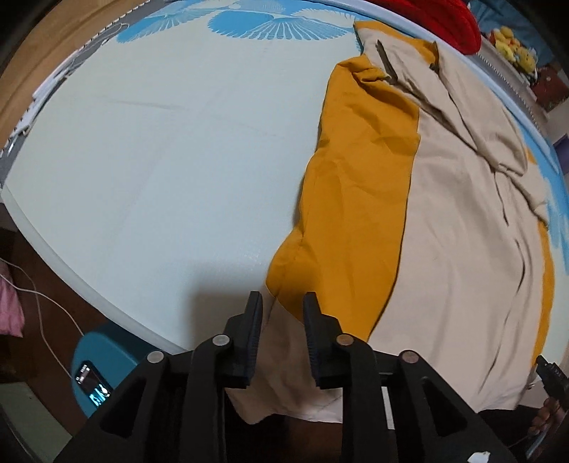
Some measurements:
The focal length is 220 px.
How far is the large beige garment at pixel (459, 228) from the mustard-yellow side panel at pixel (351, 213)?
15.7 cm

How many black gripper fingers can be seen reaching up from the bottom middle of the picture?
Two fingers

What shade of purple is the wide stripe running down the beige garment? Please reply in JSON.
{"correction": "The wide stripe isn't purple", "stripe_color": "mustard yellow"}

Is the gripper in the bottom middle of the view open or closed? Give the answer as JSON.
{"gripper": "open"}

